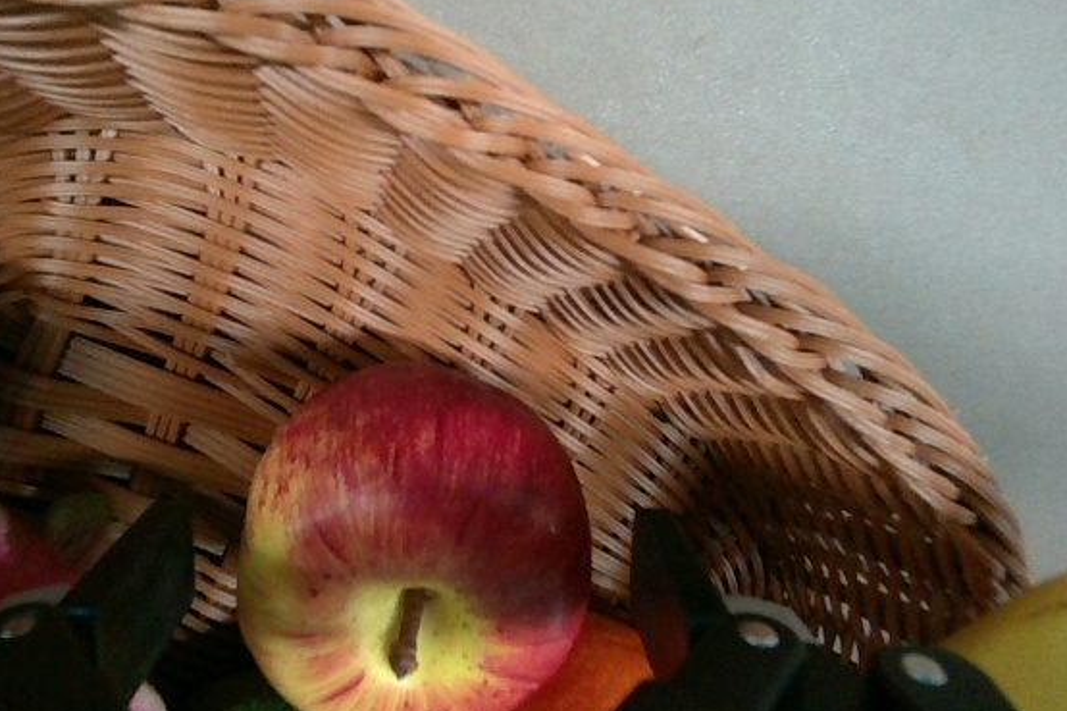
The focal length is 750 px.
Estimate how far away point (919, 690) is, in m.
0.093
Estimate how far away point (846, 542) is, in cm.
17.5
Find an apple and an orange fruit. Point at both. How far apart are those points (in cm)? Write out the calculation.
Apple: pixel (413, 569), depth ≈ 13.0 cm
Orange fruit: pixel (605, 665), depth ≈ 16.1 cm
Difference in the image plane ≈ 5.2 cm
Depth difference = 16.1 − 13.0 = 3.1 cm
Total distance = √(difference in the image plane² + depth difference²) = √(5.2² + 3.1²) = 6.1 cm
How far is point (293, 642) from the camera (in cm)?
13.3
